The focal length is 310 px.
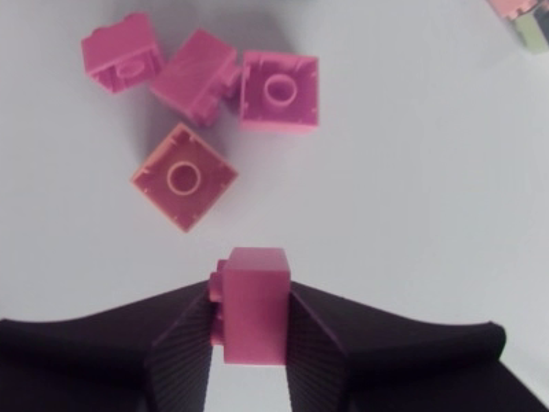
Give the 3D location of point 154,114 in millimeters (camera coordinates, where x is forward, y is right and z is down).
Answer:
(134, -56, -43)

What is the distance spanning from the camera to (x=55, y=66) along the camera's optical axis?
126 millimetres

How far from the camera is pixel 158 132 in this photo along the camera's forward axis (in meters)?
0.135

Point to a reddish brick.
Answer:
[254,306]

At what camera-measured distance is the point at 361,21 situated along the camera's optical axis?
144 millimetres

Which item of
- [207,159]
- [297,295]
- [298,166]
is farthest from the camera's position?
[298,166]

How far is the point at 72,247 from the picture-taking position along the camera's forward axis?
0.132m

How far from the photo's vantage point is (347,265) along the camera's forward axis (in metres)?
0.147

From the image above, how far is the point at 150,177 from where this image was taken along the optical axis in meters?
0.117

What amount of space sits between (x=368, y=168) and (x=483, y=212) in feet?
0.273

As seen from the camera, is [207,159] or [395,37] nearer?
[207,159]

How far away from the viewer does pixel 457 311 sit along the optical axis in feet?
0.516

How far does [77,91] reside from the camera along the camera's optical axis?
0.423ft

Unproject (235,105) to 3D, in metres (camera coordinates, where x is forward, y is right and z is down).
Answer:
(0.138, -0.018, -0.047)

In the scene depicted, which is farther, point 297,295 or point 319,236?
point 319,236

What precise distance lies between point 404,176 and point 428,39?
0.285 ft

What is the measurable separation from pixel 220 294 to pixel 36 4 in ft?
0.669

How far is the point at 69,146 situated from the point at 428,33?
20.9 cm
